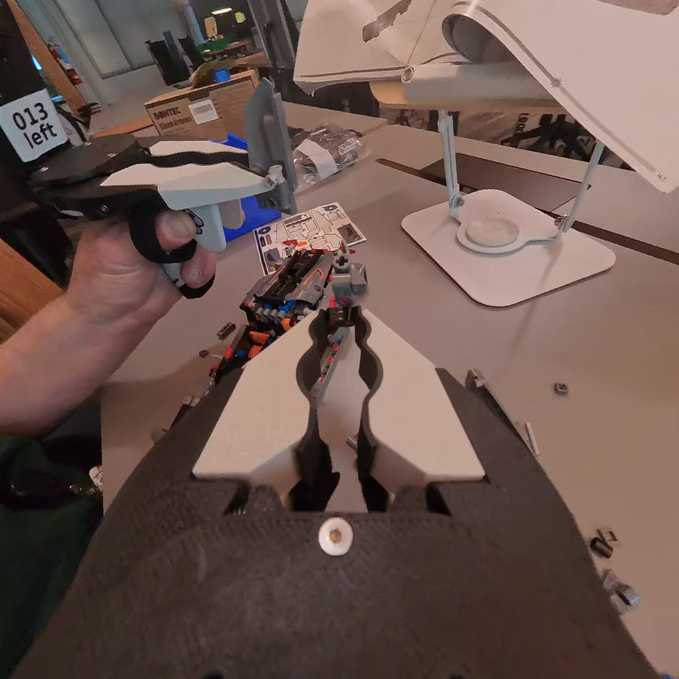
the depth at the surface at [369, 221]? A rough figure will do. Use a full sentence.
The surface at [369, 221] has a depth from the camera of 46 centimeters.
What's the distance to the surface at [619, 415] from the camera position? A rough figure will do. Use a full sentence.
The distance between the lens and the surface at [619, 415] is 22 centimeters.
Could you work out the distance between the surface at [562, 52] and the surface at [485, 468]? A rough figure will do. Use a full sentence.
The straight-line distance between the surface at [562, 52] and the surface at [485, 468] is 26 centimeters.
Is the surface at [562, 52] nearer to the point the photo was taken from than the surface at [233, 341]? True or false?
true
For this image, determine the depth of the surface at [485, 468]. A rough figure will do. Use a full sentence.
The distance between the lens and the surface at [485, 468] is 6 centimeters.
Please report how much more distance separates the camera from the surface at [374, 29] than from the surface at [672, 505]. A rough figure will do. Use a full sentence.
The offset in depth of the surface at [374, 29] relative to the surface at [672, 505] is 13 centimeters.
